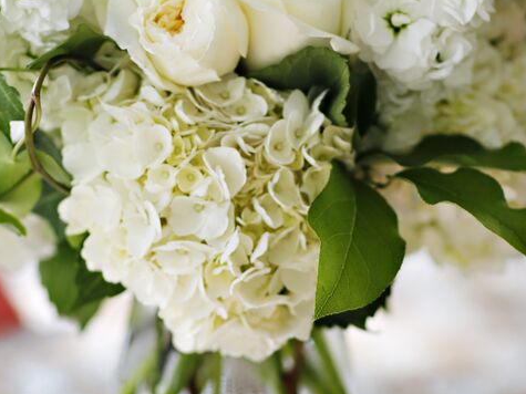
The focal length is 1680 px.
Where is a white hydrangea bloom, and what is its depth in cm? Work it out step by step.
Position in the image: (202, 204)
Opposite edges: (73, 78), (310, 330)
Apparent span = sqrt((310 - 73)**2 + (330 - 78)**2) = 346 px
Physical span ~ 13.0 cm
Distance from the camera = focal length * physical span / apparent span = 1680 * 13.0 / 346 = 63.1 cm
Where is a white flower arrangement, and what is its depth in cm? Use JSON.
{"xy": [224, 83], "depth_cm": 63.5}
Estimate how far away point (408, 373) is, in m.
1.017
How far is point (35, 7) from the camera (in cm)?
61.8
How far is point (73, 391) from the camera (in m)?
0.974
